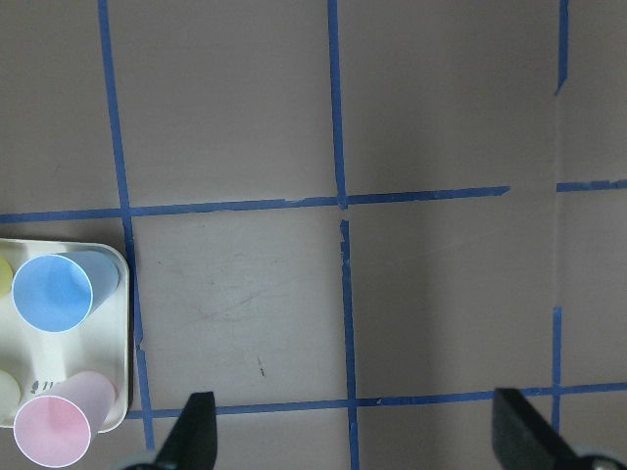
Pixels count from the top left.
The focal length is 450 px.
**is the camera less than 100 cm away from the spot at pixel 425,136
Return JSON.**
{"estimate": true}

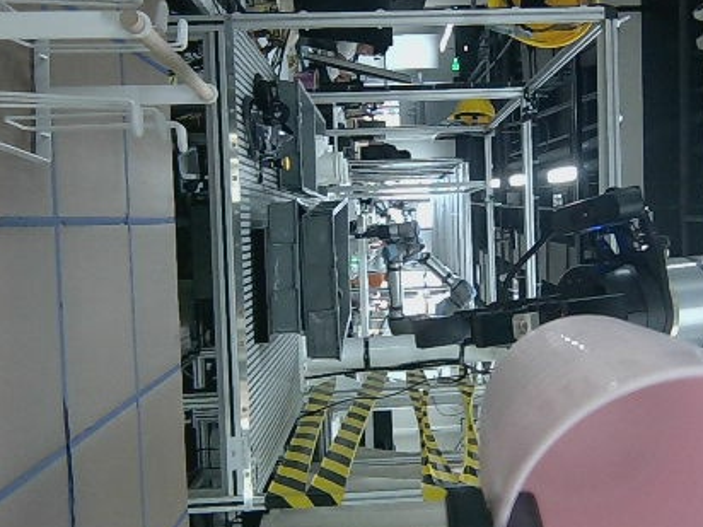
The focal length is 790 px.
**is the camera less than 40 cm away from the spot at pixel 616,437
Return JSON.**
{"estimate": true}

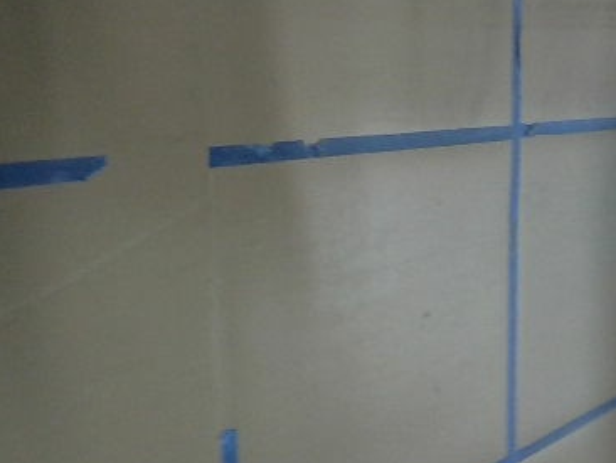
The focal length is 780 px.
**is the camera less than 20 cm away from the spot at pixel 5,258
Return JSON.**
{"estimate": false}

